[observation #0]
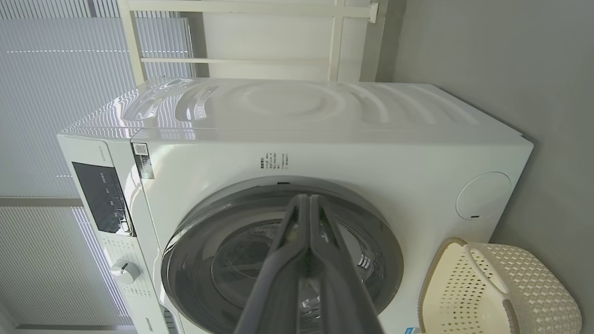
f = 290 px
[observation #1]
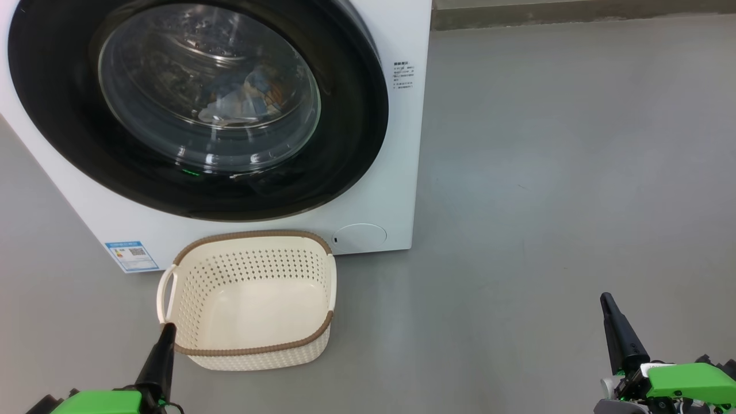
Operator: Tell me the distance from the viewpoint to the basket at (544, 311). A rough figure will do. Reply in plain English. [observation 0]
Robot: 39 cm.
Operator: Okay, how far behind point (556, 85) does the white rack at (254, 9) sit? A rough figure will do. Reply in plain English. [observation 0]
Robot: About 52 cm further away.
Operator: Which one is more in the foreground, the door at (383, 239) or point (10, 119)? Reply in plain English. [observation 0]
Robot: It's the door at (383, 239).
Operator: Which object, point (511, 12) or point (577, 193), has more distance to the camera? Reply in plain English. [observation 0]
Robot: Probably point (511, 12).
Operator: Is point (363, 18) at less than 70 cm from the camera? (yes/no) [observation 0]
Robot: no
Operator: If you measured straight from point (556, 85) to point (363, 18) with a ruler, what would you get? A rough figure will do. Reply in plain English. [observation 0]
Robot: Looks like 73 cm.
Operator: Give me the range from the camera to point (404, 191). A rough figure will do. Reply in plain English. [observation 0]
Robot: About 50 cm.
